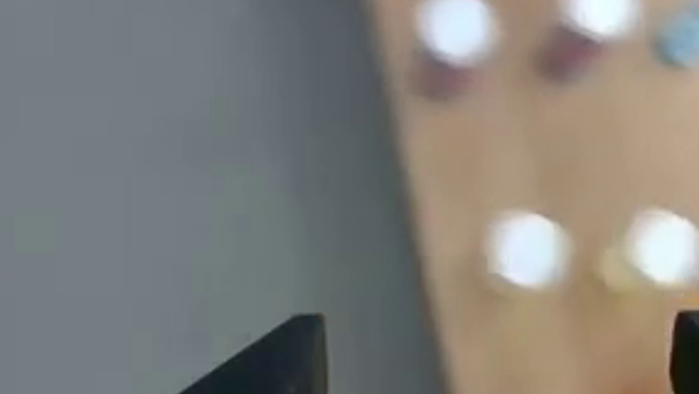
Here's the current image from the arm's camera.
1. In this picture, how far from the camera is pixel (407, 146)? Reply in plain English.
352 millimetres or so.
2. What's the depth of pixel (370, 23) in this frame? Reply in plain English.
Looks like 410 millimetres.
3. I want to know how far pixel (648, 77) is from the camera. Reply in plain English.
Estimated at 357 millimetres.
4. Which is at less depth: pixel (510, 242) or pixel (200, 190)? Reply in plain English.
That would be pixel (510, 242).
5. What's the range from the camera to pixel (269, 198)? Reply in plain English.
I'd estimate 393 millimetres.
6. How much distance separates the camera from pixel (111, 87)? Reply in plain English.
About 405 millimetres from the camera.
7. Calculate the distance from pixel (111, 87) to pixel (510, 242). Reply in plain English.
It comes to 224 millimetres.
